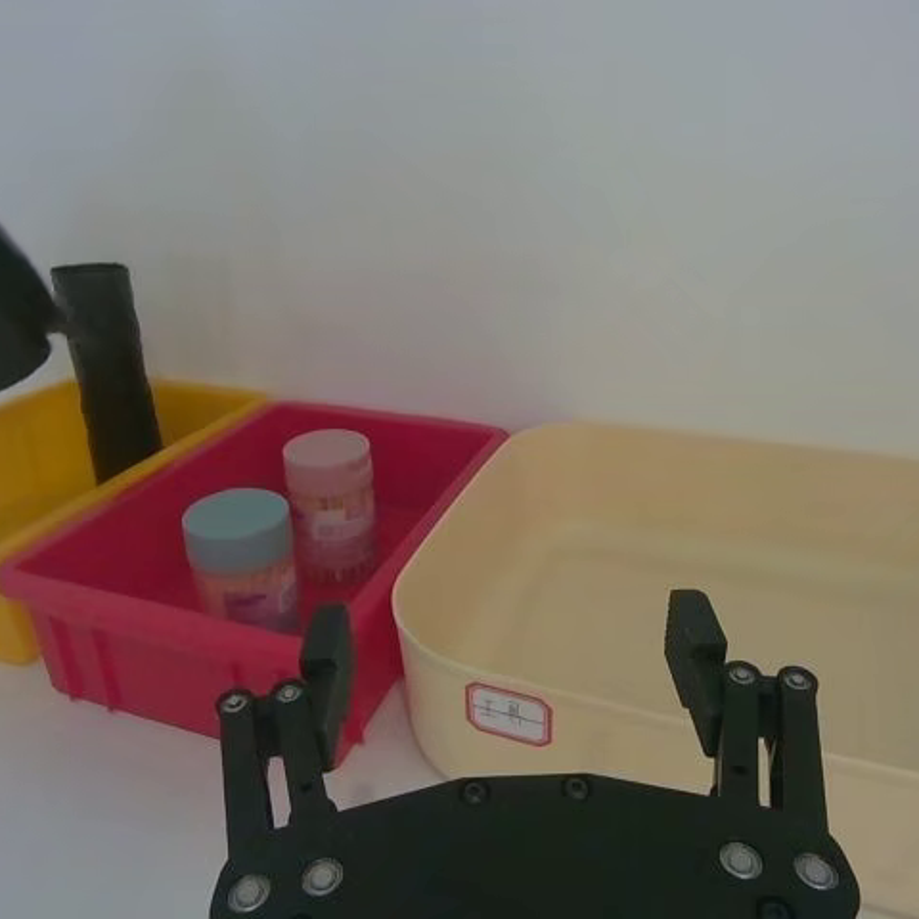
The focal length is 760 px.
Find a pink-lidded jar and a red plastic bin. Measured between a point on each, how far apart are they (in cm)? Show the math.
Pink-lidded jar: pixel (330, 473), depth: about 41.2 cm
Red plastic bin: pixel (129, 642), depth: about 32.2 cm
Difference in the image plane: about 9.9 cm
Depth difference = 41.2 - 32.2 = 9.0 cm
Distance = sqrt(difference in the image plane^2 + depth difference^2) = sqrt(9.9^2 + 9.0^2) = 13.4 cm
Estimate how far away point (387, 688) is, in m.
0.359
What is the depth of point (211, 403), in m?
0.549
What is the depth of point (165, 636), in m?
0.301
